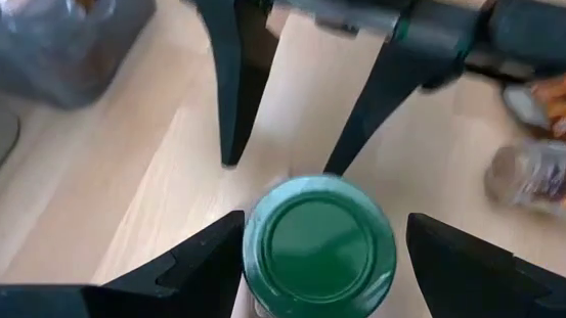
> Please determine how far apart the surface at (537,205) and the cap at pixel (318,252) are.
0.173 meters
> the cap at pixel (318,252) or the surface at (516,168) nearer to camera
The cap at pixel (318,252)
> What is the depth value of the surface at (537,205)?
0.190 meters
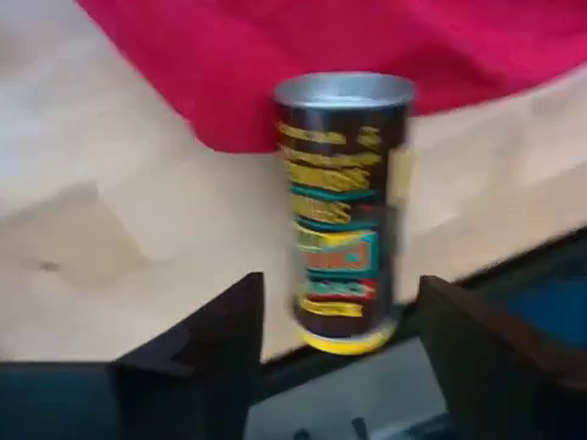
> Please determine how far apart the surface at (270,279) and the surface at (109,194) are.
0.088 meters
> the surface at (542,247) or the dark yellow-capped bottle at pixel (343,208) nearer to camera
The dark yellow-capped bottle at pixel (343,208)
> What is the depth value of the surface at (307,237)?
0.150 meters
